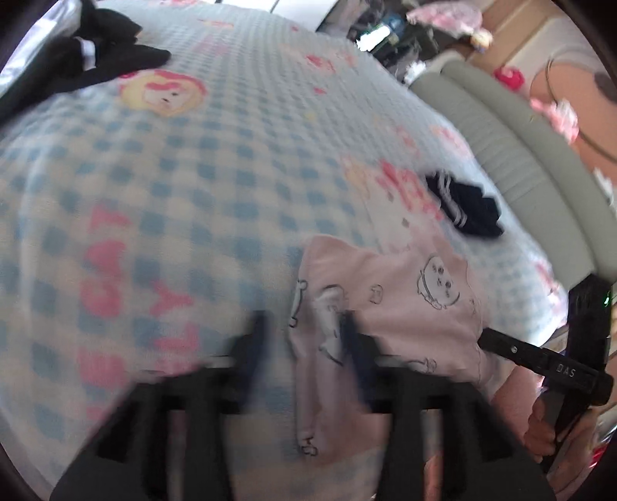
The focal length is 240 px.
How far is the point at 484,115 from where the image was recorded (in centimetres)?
71.3

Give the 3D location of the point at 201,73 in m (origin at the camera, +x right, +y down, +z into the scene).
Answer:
(-0.152, -0.277, 0.255)

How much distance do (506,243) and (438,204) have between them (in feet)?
0.772

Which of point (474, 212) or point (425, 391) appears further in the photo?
point (474, 212)

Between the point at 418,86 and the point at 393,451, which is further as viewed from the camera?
the point at 418,86

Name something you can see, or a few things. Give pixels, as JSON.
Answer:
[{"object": "grey padded headboard", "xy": [521, 154]}, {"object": "blue checked bed cover", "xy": [185, 174]}]

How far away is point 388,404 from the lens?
0.225 ft

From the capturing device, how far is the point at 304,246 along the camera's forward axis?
0.556 ft

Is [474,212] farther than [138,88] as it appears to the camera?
Yes

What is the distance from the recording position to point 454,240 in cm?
31.2

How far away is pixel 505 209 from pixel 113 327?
0.883 metres

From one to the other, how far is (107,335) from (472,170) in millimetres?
839

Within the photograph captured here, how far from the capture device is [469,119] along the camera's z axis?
77.3cm

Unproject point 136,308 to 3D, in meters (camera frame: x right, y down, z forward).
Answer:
(-0.086, 0.027, 0.100)

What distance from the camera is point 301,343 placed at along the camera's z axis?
13.3 cm

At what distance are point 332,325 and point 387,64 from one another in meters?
2.199

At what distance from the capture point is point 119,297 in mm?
97

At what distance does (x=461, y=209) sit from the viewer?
0.363m
